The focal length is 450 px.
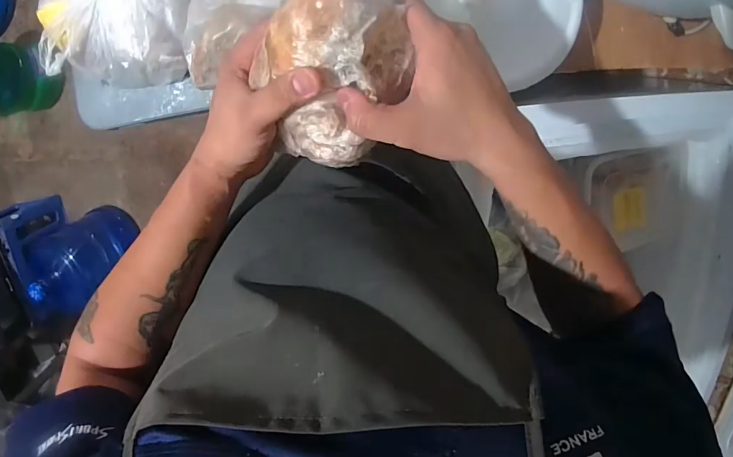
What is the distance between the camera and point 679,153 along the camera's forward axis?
0.71m

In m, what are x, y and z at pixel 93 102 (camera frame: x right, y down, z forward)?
(-0.426, -0.191, 0.578)

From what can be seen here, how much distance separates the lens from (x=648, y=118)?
1.842ft

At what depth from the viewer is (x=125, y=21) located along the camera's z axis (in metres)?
0.44

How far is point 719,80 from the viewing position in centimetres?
71.0

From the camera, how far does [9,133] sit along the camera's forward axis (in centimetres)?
135.6

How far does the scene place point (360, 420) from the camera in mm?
193

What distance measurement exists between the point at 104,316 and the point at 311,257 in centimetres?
17.6

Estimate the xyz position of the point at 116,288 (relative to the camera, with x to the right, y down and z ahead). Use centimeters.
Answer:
(-19.7, 5.4, 31.3)

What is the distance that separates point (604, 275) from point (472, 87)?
7.18 inches

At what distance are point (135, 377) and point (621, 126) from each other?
2.470ft

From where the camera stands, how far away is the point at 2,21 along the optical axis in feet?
3.98

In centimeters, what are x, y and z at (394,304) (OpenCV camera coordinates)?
(1.6, 4.4, 25.5)

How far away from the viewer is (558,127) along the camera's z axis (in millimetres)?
562

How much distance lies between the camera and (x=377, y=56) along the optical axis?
29.4 centimetres
